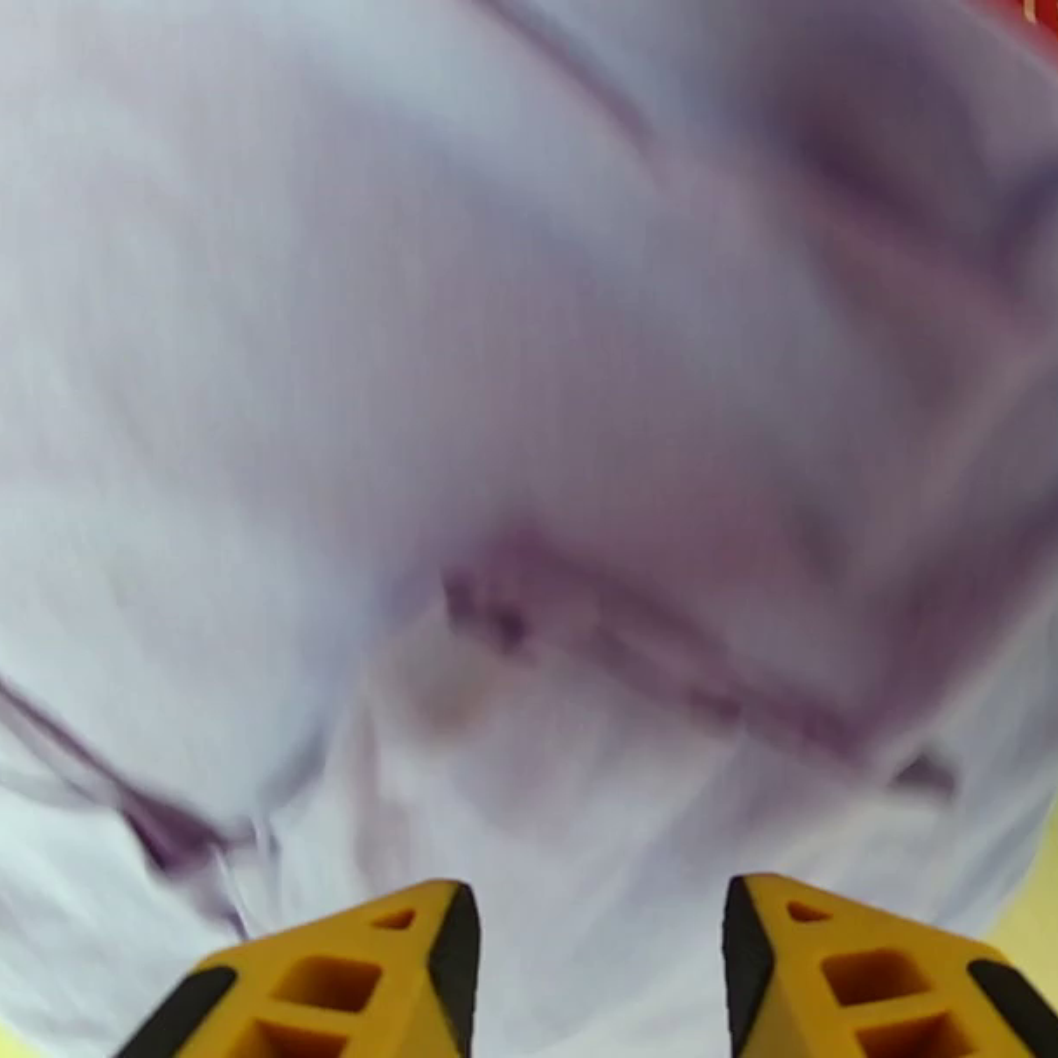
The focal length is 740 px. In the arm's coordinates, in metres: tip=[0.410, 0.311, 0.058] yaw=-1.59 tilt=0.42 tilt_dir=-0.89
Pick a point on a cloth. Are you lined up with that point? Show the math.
Cloth: pixel (590, 460)
Going straight down, the gripper lands at: (519, 763)
Error right in the picture ~ 0.014 m
Error up in the picture ~ 0.056 m
Picture right, in the arm's axes = (cos(yaw), sin(yaw)) = (cos(-1.59), sin(-1.59)) = (-0.019, -1.000)
Picture up, in the arm's axes = (-sin(yaw), cos(yaw)) = (1.000, -0.019)
Move = error right * picture right + error up * picture up = 0.014 * (-0.019, -1.000) + 0.056 * (1.000, -0.019) = (0.056, -0.015) m
Goal = tip + move = (0.410, 0.311) + (0.056, -0.015) = (0.466, 0.296) m
Length of the move = sqrt(0.056**2 + (-0.015)**2) = 0.058 m
Lined up (within 0.02 m)? 0.058 >= 0.02, so no
